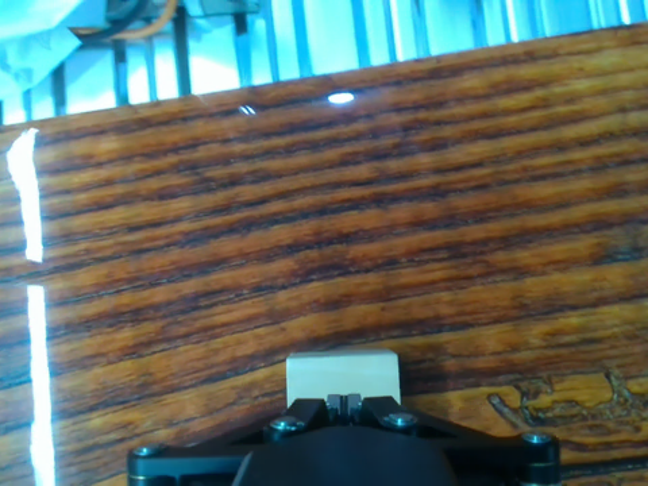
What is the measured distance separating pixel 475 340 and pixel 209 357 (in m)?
0.17

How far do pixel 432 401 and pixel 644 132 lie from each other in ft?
0.75

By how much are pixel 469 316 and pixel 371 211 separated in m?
0.09

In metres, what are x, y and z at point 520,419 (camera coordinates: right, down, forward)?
(0.124, 0.111, 0.382)

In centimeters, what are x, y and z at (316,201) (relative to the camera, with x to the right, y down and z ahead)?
(-0.5, -2.7, 39.8)

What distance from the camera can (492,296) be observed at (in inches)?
15.41

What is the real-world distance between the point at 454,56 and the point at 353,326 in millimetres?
193

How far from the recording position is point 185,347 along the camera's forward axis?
0.39 m

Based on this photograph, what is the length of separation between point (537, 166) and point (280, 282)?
0.19m

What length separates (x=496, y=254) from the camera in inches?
15.51

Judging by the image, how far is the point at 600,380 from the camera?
386 mm

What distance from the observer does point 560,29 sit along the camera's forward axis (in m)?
0.41

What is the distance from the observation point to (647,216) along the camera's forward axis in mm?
396

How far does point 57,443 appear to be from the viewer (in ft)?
1.26

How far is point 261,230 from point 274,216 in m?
0.01

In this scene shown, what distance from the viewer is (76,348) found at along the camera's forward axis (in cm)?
38.9

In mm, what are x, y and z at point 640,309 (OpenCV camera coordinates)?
(207, 44, 390)

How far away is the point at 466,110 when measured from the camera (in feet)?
1.32
